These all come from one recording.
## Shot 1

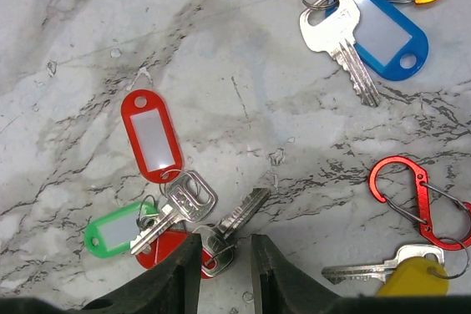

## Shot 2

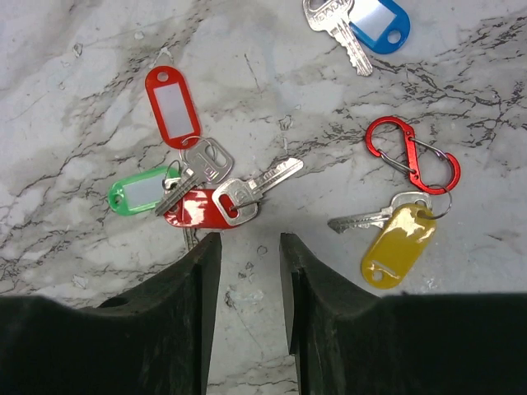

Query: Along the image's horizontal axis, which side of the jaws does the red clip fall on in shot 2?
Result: Right
